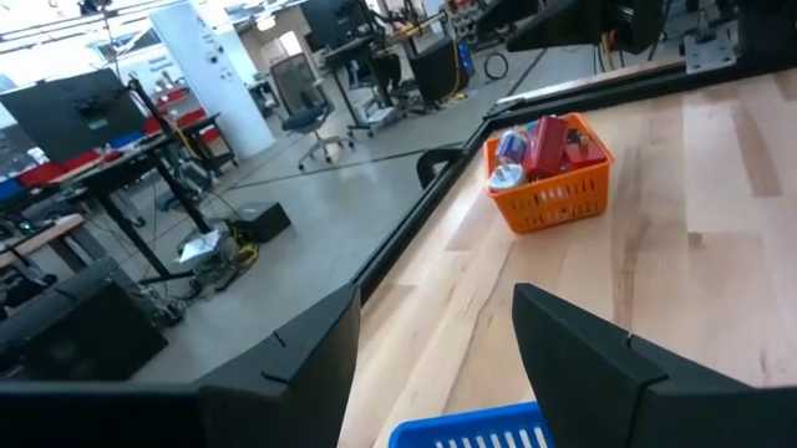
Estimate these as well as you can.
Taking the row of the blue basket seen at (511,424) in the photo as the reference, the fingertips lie above it.
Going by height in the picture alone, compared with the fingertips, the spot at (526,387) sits lower.
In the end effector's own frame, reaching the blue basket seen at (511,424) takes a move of 4 cm right, 10 cm down and 5 cm forward.
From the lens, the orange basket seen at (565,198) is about 37 cm away.
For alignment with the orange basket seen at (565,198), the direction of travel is right.
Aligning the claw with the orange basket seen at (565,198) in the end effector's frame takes 14 cm right and 5 cm down.
